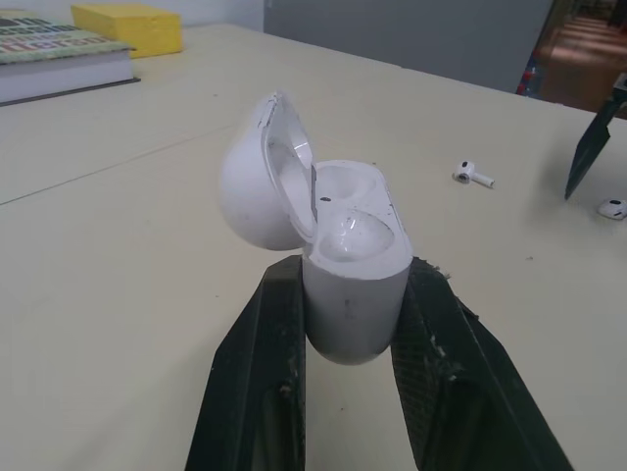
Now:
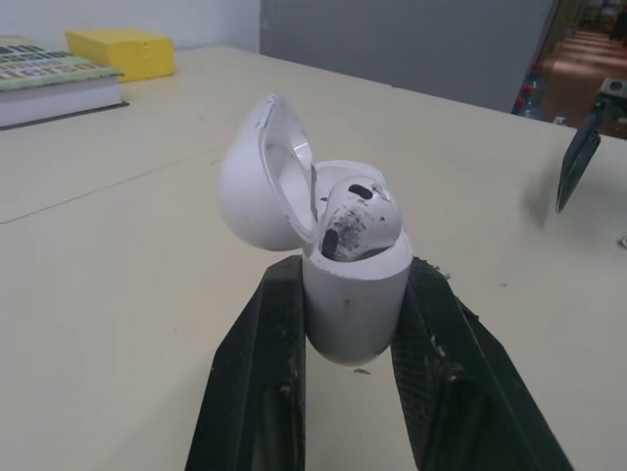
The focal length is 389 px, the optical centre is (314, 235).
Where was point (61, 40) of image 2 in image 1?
[67, 14]
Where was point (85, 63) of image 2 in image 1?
[95, 37]
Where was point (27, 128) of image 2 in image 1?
[41, 101]
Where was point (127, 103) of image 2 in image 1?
[138, 79]
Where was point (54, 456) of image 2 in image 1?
[118, 404]
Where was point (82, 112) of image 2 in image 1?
[94, 87]
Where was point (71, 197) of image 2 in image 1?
[95, 169]
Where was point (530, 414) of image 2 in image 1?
on the gripper
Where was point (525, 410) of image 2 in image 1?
on the gripper
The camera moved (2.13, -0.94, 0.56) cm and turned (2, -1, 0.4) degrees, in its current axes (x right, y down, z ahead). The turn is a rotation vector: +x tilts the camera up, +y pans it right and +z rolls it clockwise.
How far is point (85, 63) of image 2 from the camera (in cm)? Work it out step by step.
Match in image 1: (95, 37)
Lens distortion: small
Without the rotation = (95, 37) rotated by (-2, 1, -0.4) degrees = (106, 57)
Parallax in x = 106 - 85 = 21 px
Pixels from centre = 106 - 314 = -208 px
Depth = (focal length × move right - pixels from centre × move ahead) / parallax = (389 × 2.13 - (-208) × 0.56) / 21 = (828.57 - (-116.48)) / 21 = 945.05 / 21 = 45.0 cm
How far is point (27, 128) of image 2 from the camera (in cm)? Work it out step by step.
Match in image 1: (41, 101)
Lens distortion: small
Without the rotation = (41, 101) rotated by (-2, 1, -0.4) degrees = (53, 119)
Parallax in x = 53 - 27 = 26 px
Pixels from centre = 53 - 314 = -261 px
Depth = (focal length × move right - pixels from centre × move ahead) / parallax = (389 × 2.13 - (-261) × 0.56) / 26 = (828.57 - (-146.16)) / 26 = 974.73 / 26 = 37.5 cm
